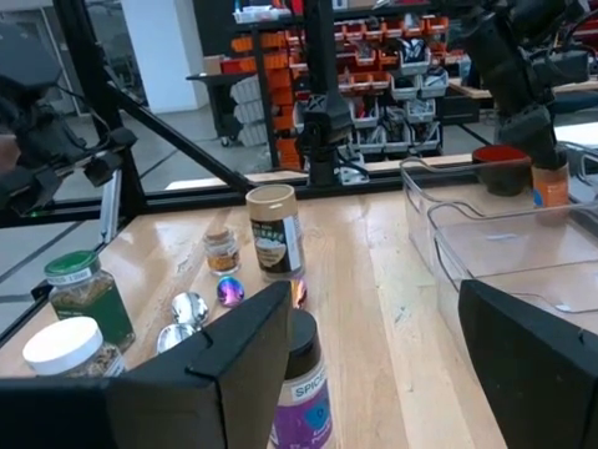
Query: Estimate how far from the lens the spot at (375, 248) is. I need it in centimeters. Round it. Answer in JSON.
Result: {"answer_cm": 55}
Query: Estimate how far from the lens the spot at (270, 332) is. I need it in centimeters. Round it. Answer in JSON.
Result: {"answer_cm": 8}
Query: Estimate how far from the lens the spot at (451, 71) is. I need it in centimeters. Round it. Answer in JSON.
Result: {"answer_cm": 231}
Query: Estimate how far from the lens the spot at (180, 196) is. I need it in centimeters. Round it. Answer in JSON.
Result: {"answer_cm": 80}
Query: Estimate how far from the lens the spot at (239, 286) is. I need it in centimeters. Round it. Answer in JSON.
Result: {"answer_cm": 49}
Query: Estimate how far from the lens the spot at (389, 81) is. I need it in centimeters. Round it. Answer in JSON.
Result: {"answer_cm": 219}
